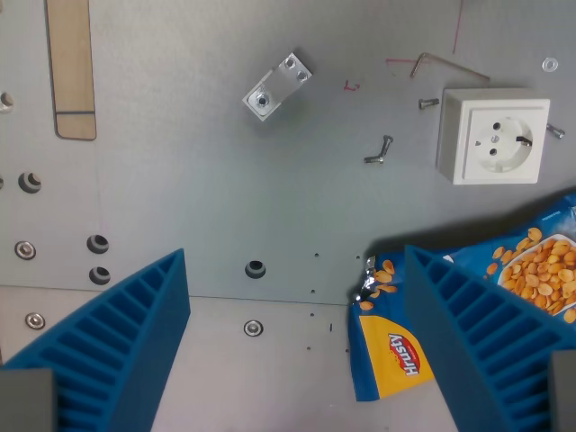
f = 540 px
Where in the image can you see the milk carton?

Not in view.

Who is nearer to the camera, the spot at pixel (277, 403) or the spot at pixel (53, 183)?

spot at pixel (53, 183)

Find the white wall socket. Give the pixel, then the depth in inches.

(493, 135), 13 inches

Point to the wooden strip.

(70, 67)

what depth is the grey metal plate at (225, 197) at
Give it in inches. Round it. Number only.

14

